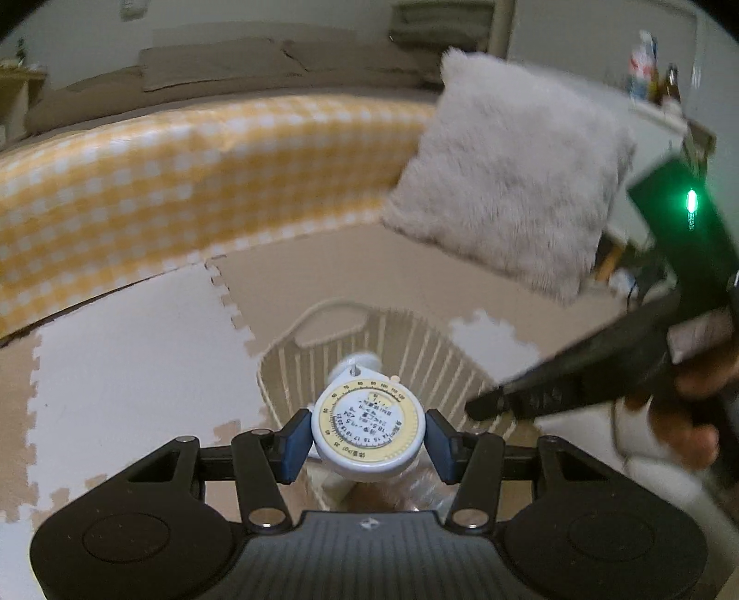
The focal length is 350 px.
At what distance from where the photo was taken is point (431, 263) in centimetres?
52.1

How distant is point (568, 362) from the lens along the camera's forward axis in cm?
13.3

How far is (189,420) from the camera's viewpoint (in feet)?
0.908

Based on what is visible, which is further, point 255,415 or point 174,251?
point 174,251

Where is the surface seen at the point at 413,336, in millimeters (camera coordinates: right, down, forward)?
(35, 1, 273)

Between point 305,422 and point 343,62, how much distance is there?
1.868m

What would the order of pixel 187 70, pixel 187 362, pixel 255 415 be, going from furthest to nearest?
pixel 187 70, pixel 187 362, pixel 255 415

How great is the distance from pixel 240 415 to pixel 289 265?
0.827 ft

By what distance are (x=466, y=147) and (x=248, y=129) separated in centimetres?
32.1

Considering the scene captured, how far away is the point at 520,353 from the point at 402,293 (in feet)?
0.561

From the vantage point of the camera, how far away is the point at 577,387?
0.120 m

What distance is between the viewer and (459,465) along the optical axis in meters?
0.099

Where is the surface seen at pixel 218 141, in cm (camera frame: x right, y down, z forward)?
(-18.6, -23.9, 34.6)

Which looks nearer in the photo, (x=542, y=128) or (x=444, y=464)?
(x=444, y=464)

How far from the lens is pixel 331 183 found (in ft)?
1.667

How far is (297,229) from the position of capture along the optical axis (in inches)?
20.98

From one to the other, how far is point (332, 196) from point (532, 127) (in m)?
0.339

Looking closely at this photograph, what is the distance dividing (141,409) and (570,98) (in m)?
0.704

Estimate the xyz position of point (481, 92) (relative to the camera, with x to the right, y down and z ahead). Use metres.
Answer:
(0.179, -0.387, 0.426)

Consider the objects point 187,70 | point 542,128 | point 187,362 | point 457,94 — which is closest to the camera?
point 187,362

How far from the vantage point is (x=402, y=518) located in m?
0.061

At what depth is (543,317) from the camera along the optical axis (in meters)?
0.454

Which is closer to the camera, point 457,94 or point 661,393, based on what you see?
point 661,393
